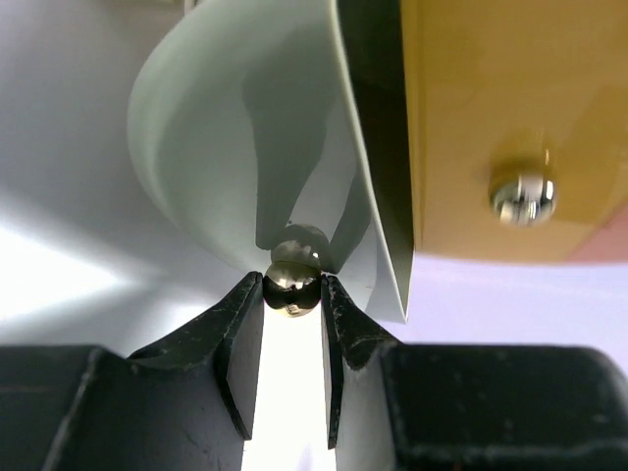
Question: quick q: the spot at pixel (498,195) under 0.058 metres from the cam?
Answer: No.

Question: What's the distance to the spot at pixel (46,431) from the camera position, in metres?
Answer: 0.036 metres.

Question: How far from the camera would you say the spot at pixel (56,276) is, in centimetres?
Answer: 11.2 centimetres.

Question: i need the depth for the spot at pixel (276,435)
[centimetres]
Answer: 30.7 centimetres.

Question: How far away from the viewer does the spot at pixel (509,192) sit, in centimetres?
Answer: 13.4 centimetres.

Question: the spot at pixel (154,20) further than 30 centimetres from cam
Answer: No.

